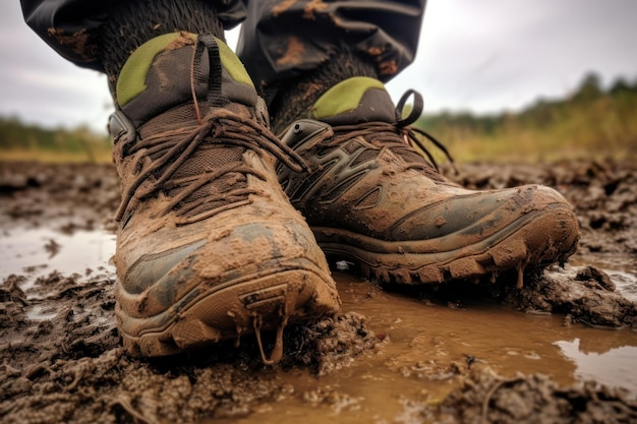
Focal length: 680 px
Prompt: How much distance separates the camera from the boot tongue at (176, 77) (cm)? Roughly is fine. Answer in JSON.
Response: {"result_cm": 43}

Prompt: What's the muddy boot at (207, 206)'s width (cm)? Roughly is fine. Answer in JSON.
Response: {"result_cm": 11}

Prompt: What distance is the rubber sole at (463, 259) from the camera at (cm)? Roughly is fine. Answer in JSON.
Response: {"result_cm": 44}

